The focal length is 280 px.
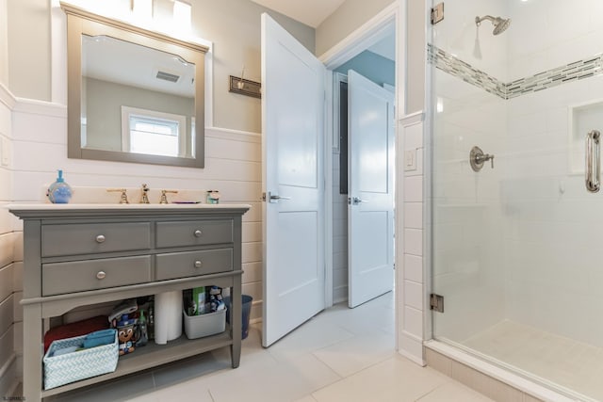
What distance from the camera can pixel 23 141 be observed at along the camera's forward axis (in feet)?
4.61

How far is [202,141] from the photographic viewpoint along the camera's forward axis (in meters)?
1.86

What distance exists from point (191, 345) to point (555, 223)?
2.38 metres

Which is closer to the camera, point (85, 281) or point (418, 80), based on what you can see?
point (85, 281)

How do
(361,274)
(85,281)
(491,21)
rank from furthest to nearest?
1. (361,274)
2. (491,21)
3. (85,281)

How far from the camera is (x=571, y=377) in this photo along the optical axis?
1319 mm

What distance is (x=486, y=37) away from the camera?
6.22 feet

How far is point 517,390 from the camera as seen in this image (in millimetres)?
1189

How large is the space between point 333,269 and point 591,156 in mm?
1881

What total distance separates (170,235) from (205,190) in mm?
607

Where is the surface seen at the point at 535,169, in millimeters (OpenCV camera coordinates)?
(1595, -212, 1917)

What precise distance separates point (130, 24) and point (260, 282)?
6.09 feet

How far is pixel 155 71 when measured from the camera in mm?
1752

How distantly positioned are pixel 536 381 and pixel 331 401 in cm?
88

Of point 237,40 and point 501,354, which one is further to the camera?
point 237,40

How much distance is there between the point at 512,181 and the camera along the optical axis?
6.59ft

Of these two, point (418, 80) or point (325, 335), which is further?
point (325, 335)

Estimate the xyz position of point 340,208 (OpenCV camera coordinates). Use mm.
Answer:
(359, 69, 2584)

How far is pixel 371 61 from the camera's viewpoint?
2.80m

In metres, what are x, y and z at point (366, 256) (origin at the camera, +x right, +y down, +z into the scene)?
(0.60, 0.51, 2.56)

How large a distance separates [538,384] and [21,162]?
2.58 metres

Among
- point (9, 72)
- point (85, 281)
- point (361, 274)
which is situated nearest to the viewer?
point (85, 281)

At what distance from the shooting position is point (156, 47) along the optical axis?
5.72 feet
